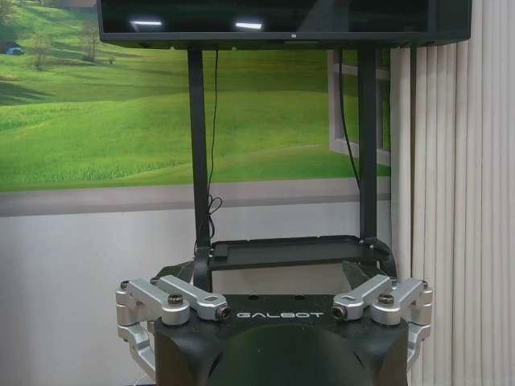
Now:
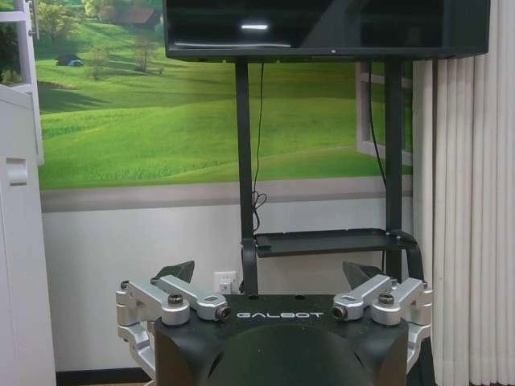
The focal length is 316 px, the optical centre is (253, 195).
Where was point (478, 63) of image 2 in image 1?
[460, 51]
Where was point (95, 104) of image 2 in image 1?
[38, 97]
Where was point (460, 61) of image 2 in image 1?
[441, 49]
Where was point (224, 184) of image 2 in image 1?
[183, 186]
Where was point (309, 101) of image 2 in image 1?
[276, 95]
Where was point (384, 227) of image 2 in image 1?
[358, 235]
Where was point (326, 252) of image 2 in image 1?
[284, 264]
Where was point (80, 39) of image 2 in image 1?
[20, 24]
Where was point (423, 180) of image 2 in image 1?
[401, 182]
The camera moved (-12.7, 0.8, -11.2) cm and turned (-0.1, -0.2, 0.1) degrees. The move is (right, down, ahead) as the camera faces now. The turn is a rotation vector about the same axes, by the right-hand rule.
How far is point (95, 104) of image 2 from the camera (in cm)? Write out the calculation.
In image 1: (38, 97)
Lens distortion: small
With the camera's turn undone = (38, 97) rotated by (0.1, 0.2, -0.1) degrees = (39, 97)
Parallax in x = 39 - 95 = -56 px
Pixels from centre = 39 - 253 = -214 px
Depth = (focal length × move right - pixels from centre × move ahead) / parallax = (316 × (-12.7) - (-214) × (-11.2)) / (-56) = (-4013.2 - 2396.8) / (-56) = -6410 / (-56) = 114.5 cm
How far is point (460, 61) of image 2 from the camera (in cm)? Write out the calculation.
In image 1: (441, 49)
Lens distortion: small
With the camera's turn undone = (441, 49) rotated by (0.1, 0.2, -0.1) degrees = (442, 48)
Parallax in x = 442 - 460 = -18 px
Pixels from centre = 442 - 253 = 189 px
Depth = (focal length × move right - pixels from centre × move ahead) / parallax = (316 × (-12.7) - 189 × (-11.2)) / (-18) = (-4013.2 - (-2116.8)) / (-18) = -1896.4 / (-18) = 105.4 cm
